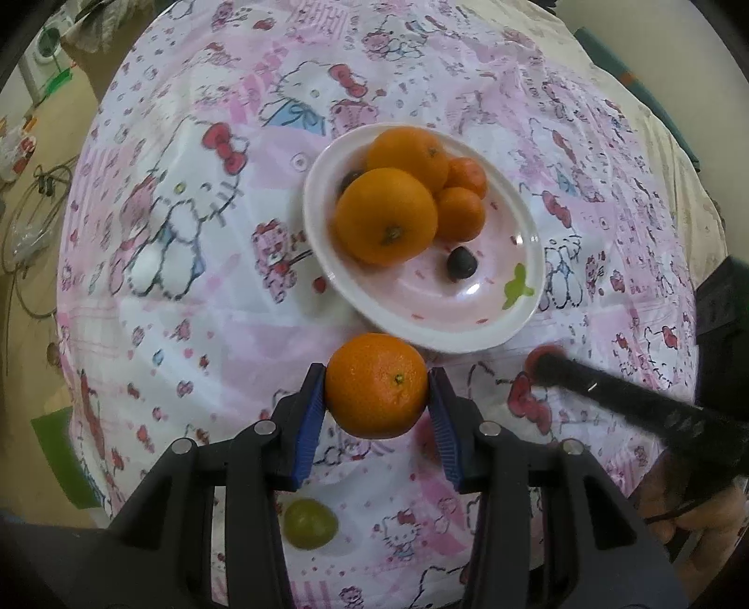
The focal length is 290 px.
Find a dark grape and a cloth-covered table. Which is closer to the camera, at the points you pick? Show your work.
Dark grape: at (461, 263), depth: about 19.9 cm
Cloth-covered table: at (187, 305), depth: about 13.6 cm
Depths: 13.6 < 19.9
Closer: cloth-covered table
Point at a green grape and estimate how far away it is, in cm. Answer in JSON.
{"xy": [310, 523], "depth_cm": 11.7}
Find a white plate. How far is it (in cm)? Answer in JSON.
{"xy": [491, 330], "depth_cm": 18.3}
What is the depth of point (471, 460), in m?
0.067
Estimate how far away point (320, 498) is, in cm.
13.8
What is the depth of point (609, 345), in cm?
23.5
